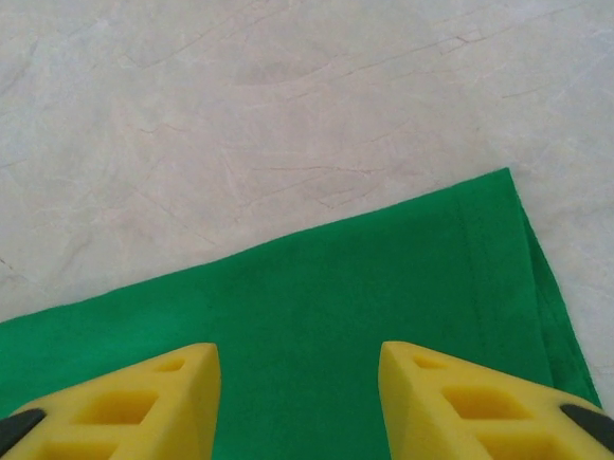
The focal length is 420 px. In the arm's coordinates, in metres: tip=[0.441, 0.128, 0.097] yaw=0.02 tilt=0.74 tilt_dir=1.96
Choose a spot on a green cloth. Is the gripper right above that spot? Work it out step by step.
Green cloth: at (443, 270)
Spot straight below the gripper: (360, 336)
Offset right in the picture ~ 0.033 m
Offset up in the picture ~ 0.025 m
Picture right, in the arm's axes = (cos(yaw), sin(yaw)) = (cos(0.02), sin(0.02)) = (1.000, 0.020)
Picture up, in the arm's axes = (-sin(yaw), cos(yaw)) = (-0.020, 1.000)
Move = offset right * picture right + offset up * picture up = 0.033 * (1.000, 0.020) + 0.025 * (-0.020, 1.000) = (0.033, 0.026) m
Target = tip + move = (0.441, 0.128) + (0.033, 0.026) = (0.474, 0.154) m
Length of the move = sqrt(0.033**2 + 0.026**2) = 0.042 m
Lined up (within 0.02 m)? 0.042 >= 0.02, so no
